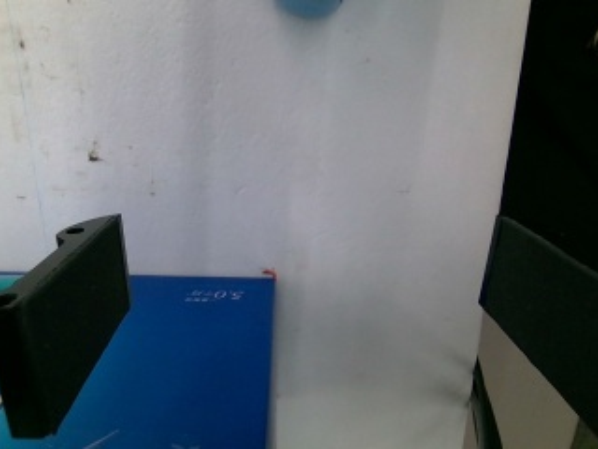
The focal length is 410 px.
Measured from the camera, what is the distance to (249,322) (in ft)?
0.701

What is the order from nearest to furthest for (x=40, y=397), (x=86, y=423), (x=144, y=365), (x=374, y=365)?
(x=40, y=397) < (x=86, y=423) < (x=144, y=365) < (x=374, y=365)

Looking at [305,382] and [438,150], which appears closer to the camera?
[438,150]

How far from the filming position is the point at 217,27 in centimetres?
23.0

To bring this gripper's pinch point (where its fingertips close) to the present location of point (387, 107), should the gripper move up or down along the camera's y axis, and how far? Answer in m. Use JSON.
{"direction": "up", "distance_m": 0.077}

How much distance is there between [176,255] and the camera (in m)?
0.265

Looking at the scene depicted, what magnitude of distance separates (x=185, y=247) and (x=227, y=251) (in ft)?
0.090

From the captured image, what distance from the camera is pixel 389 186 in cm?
25.8

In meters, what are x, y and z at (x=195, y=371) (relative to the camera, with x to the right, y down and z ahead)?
(-0.046, 0.064, 0.174)

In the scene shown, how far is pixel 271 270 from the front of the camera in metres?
0.270

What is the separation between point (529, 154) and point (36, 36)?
379 millimetres

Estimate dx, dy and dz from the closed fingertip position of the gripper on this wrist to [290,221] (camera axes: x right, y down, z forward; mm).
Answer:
(-7, -9, 148)

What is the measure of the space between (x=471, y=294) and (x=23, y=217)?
0.303 metres

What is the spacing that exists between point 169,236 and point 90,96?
9.8 cm

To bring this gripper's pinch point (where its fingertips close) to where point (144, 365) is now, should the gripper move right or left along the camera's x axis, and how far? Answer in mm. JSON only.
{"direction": "left", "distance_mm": 70}

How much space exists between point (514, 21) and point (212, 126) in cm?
18.3

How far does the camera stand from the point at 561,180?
35.9 centimetres

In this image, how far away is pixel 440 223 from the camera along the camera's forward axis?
0.266 m

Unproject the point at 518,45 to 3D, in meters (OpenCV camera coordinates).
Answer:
(0.125, -0.102, 0.240)

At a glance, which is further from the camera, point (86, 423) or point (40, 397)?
point (86, 423)

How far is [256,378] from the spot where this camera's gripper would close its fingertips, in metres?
0.083

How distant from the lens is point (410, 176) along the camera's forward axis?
0.257 metres

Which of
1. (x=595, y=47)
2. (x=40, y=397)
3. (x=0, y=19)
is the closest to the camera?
(x=40, y=397)

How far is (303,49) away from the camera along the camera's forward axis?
23.5cm

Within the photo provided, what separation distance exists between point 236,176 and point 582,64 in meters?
0.299

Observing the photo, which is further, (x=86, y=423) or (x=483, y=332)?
(x=483, y=332)

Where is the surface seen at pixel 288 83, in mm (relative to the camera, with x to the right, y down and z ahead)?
(-7, -83, 240)
